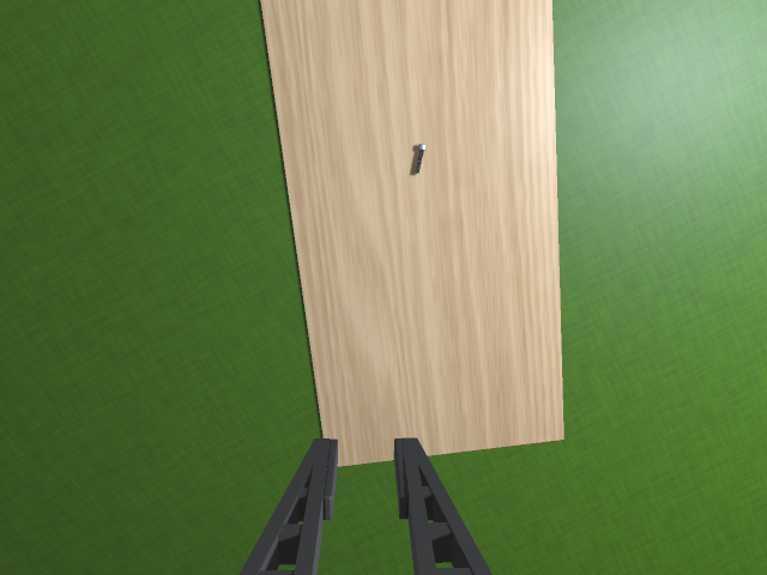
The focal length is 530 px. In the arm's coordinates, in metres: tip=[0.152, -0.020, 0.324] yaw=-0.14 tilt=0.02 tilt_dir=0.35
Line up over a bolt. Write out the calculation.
Bolt: pixel (420, 157)
Where the gripper would land: (359, 261)
Offset right in the picture ≈ 0.045 m
Offset up in the picture ≈ 0.078 m
Picture right, in the arm's axes = (cos(yaw), sin(yaw)) = (cos(-0.14), sin(-0.14)) = (0.990, -0.140)
Picture up, in the arm's axes = (-sin(yaw), cos(yaw)) = (0.140, 0.990)
Move = offset right · picture right + offset up · picture up = 0.045 · (0.990, -0.140) + 0.078 · (0.140, 0.990) = (0.055, 0.071) m
Target = tip + move = (0.152, -0.020) + (0.055, 0.071) = (0.207, 0.051) m
Length of the move = √(0.055² + 0.071²) = 0.090 m
Already lined up (within 0.02 m)? 0.090 ≥ 0.02, so no
